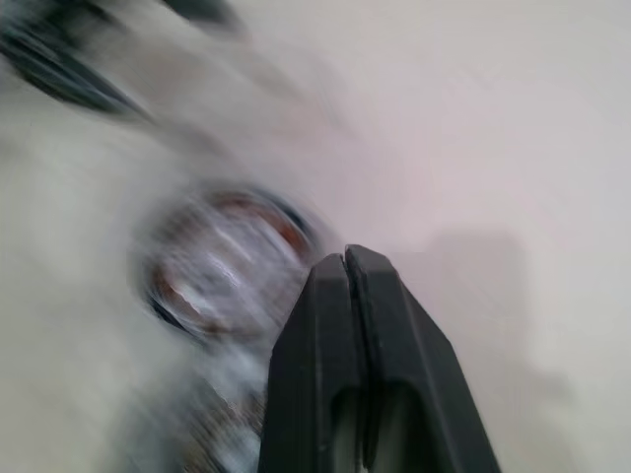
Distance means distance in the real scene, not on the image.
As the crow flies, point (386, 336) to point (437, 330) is one centimetre.
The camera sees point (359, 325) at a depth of seven centimetres.
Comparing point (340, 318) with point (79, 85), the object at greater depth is point (79, 85).
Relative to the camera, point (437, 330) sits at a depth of seven centimetres.
